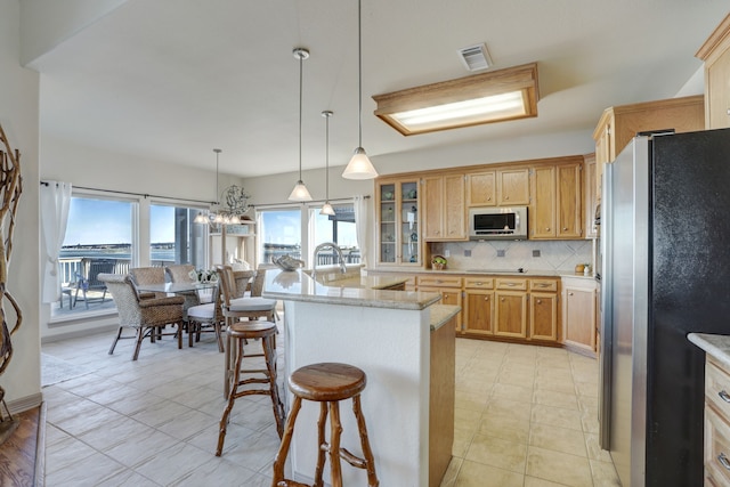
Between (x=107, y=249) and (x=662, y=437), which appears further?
(x=107, y=249)

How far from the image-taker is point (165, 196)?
5879 millimetres

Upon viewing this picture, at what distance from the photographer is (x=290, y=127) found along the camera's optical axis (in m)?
4.14

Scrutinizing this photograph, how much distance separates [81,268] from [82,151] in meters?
1.71

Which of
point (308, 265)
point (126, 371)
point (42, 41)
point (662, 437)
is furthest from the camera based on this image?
point (308, 265)

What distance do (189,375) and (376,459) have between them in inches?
99.1

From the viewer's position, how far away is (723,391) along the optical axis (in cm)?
120

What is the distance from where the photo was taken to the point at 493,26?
2229mm

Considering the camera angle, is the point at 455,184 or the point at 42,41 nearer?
the point at 42,41

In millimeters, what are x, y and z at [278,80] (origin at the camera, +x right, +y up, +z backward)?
(-741, 1404, -2957)

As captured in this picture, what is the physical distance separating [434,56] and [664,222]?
1896 mm

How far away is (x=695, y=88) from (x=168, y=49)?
4.34 m

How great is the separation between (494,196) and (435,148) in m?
1.20

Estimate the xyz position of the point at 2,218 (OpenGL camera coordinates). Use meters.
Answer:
(-2.40, 0.17, -2.28)

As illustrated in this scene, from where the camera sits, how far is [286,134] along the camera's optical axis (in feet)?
14.5

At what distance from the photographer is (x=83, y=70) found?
9.20 feet

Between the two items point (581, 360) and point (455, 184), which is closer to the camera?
point (581, 360)

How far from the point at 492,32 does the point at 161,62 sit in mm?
2469

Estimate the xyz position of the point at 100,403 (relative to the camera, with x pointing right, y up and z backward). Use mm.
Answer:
(-2142, -1295, -2787)

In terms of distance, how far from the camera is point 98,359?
12.6ft

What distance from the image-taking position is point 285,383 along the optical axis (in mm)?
2467

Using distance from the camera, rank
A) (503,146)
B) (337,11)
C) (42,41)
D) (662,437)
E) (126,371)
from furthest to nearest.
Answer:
(503,146), (126,371), (42,41), (337,11), (662,437)

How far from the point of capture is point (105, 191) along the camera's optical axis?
511 centimetres
